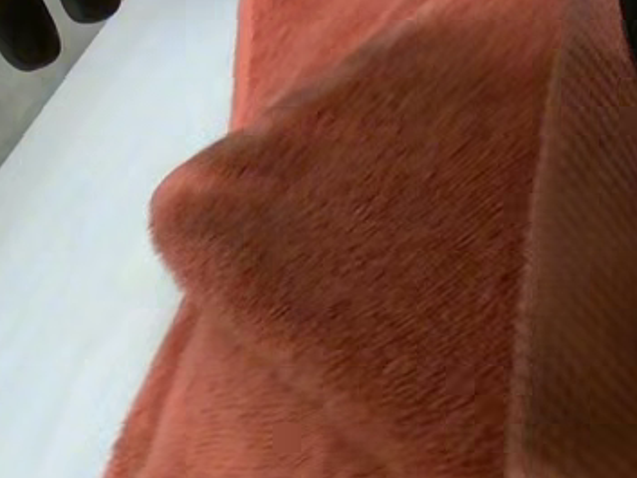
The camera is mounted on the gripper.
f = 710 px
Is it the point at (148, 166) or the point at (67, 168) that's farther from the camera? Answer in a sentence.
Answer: Seen from the camera, of the point at (148, 166) and the point at (67, 168) the further one is the point at (67, 168).
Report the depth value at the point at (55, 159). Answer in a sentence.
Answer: The estimated depth of the point at (55, 159) from the camera is 48.9 centimeters.
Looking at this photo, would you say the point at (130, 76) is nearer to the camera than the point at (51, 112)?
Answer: yes
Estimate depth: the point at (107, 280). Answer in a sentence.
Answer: The estimated depth of the point at (107, 280) from the camera is 30.5 centimeters.
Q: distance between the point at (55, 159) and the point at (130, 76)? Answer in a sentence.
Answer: A straight line from the point at (55, 159) to the point at (130, 76) would be 7.9 centimeters long.
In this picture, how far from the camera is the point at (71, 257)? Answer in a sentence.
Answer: Judging by eye, the point at (71, 257) is 35.2 centimeters from the camera.
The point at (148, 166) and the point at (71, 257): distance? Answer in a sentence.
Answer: The distance from the point at (148, 166) to the point at (71, 257) is 5.9 centimeters.
